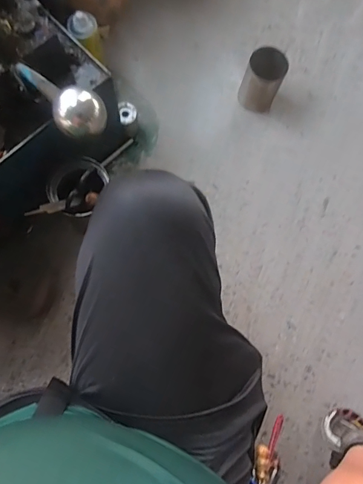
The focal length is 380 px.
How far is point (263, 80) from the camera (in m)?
0.862
